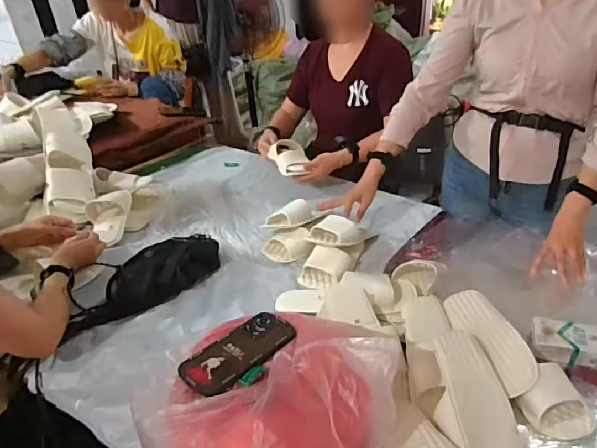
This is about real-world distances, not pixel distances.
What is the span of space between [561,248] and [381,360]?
27.24 inches

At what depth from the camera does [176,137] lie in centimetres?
175.3

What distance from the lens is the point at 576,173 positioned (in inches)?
41.20

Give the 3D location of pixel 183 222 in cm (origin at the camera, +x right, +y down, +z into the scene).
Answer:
(-30.8, 0.2, 125.5)

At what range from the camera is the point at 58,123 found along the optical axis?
1458mm

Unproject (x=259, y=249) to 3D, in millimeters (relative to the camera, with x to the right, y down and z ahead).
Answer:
(-92, 68, 1111)

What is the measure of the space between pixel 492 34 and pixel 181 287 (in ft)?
2.955

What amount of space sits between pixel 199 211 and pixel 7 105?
33.46 inches

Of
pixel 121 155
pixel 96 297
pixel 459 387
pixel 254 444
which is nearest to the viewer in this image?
pixel 254 444

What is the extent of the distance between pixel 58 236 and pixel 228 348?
24.76 inches

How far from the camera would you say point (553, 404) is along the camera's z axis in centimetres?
61.9

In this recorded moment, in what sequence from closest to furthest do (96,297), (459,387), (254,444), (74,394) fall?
(254,444), (459,387), (74,394), (96,297)

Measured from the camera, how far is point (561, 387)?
25.04 inches

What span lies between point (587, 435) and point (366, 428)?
1.124 ft

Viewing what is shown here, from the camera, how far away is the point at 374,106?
1.514 meters

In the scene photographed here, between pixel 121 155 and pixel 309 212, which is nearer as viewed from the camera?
pixel 309 212

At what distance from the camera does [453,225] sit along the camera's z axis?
128.3 cm

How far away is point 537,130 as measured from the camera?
3.334 feet

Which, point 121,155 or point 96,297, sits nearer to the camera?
point 96,297

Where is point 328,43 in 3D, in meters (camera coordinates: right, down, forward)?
(0.115, -0.626, 1.603)

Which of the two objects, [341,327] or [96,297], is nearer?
[341,327]

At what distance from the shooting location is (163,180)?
1499 mm

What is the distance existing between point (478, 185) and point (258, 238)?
2.010 feet
